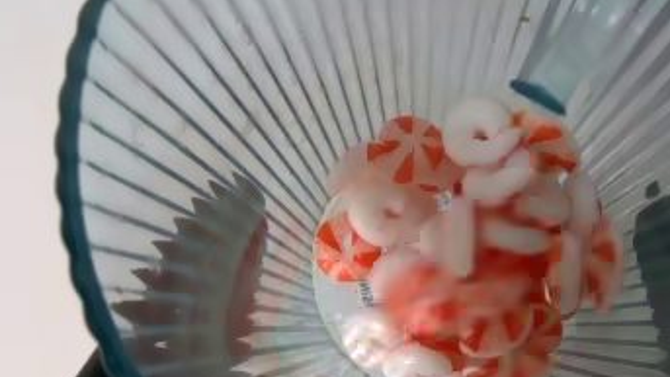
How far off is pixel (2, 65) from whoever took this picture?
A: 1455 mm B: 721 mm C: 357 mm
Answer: C: 357 mm
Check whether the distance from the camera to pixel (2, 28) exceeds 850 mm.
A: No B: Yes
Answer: A: No
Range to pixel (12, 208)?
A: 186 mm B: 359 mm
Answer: B: 359 mm
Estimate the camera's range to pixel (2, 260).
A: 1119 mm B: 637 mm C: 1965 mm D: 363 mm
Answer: D: 363 mm
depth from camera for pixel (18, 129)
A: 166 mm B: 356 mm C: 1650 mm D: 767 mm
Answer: B: 356 mm
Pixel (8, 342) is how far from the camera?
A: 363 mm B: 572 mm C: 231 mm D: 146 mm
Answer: A: 363 mm
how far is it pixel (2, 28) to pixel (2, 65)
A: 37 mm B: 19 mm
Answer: B: 19 mm
